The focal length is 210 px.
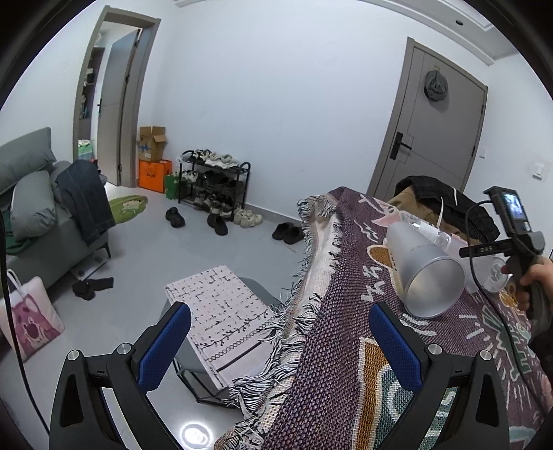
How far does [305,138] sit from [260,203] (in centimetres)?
72.8

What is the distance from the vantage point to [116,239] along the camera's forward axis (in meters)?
1.266

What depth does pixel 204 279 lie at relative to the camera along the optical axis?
0.619 m

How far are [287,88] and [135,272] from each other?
1.766 meters

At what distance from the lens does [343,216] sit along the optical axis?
0.351 metres

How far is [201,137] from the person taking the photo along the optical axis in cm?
180.7

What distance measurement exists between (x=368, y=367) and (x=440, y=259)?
13.7 cm

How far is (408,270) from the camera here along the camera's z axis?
0.214m

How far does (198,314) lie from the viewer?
509 millimetres

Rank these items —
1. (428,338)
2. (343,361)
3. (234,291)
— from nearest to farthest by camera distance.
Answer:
(343,361) < (428,338) < (234,291)

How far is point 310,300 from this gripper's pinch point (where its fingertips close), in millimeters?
76

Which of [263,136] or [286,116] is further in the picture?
[263,136]

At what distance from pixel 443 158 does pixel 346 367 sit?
6.426 feet

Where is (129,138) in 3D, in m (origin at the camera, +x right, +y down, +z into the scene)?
(-1.649, -1.127, 1.728)

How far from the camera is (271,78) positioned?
1.409m

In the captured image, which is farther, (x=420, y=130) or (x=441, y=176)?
(x=441, y=176)

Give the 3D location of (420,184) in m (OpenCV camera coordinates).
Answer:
(0.533, -0.210, 0.652)

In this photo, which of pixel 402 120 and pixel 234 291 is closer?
pixel 234 291

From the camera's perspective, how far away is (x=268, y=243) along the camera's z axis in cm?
170.1

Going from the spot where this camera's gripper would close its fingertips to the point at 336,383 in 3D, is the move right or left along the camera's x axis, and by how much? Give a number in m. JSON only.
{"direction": "right", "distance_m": 0.041}

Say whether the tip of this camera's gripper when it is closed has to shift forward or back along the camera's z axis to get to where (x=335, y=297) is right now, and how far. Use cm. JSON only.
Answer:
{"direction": "forward", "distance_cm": 4.6}

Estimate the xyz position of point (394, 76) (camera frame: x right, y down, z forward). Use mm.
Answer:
(930, -1313, 1133)

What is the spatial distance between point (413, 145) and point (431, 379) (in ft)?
6.124

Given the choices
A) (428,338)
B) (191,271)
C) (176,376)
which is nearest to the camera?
(428,338)

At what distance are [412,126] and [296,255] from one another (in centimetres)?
145.0

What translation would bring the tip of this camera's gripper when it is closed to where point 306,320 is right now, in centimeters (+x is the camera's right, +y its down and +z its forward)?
(2.5, 3.4, 4.3)

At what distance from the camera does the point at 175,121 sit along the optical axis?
1783 mm
